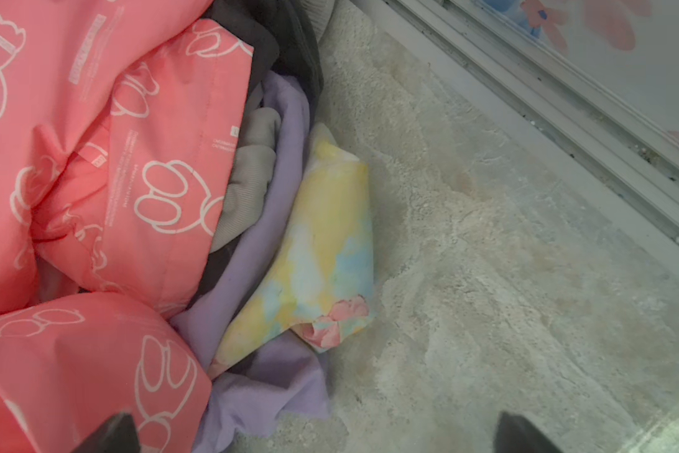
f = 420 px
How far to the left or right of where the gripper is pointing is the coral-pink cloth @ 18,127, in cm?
Left: 15.0 cm.

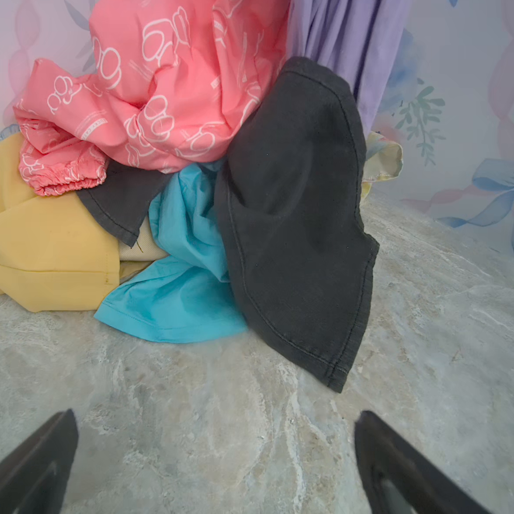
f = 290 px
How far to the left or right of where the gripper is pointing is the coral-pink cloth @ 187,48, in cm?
Left: 2.0 cm.

